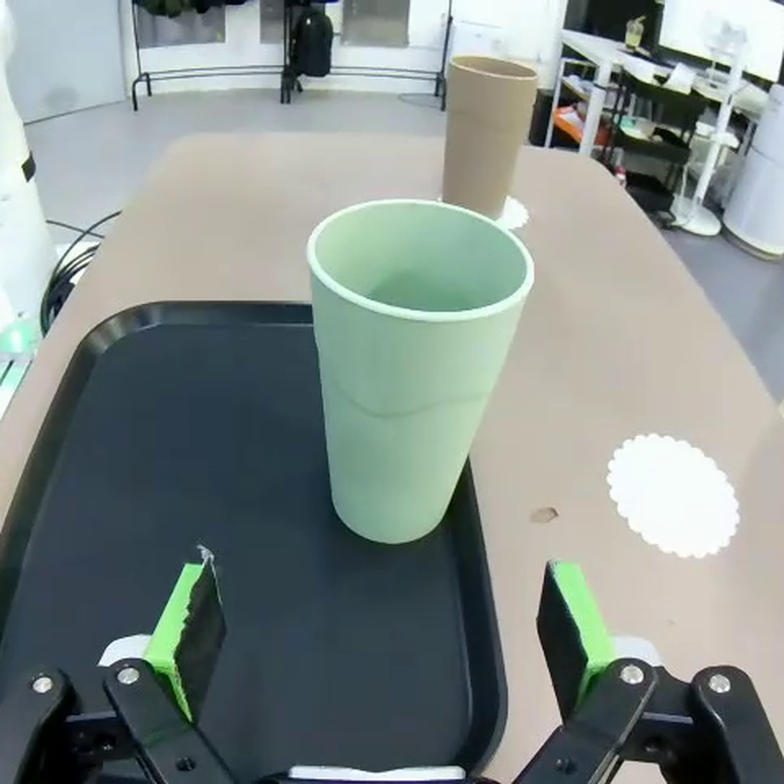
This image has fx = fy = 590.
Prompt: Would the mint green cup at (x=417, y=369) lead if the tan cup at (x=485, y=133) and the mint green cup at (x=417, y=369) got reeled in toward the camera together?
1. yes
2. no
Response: 1.

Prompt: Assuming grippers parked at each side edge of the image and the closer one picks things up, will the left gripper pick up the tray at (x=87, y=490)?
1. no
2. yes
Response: 2.

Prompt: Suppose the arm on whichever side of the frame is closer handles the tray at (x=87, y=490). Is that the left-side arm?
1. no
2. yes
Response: 2.

